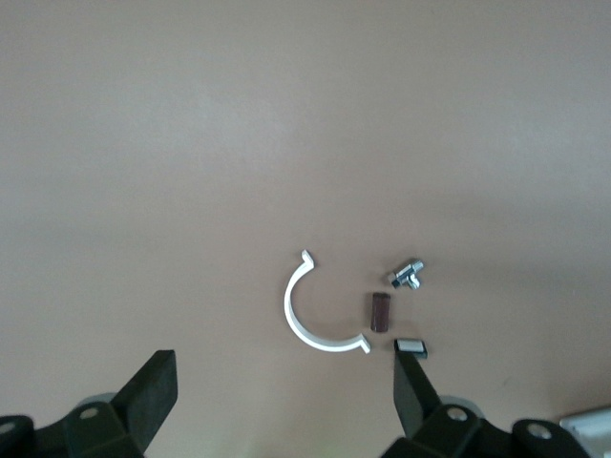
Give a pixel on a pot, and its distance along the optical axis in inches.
can't see any pot
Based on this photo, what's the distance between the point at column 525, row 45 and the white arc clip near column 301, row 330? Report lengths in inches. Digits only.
21.8
